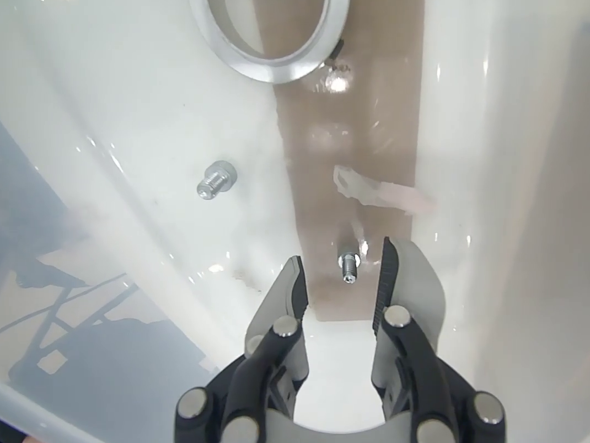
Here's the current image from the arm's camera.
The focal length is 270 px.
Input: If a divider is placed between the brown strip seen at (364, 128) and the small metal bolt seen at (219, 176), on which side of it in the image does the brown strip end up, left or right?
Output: right
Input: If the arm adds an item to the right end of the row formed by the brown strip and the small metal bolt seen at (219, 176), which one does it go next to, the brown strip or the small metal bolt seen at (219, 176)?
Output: the brown strip
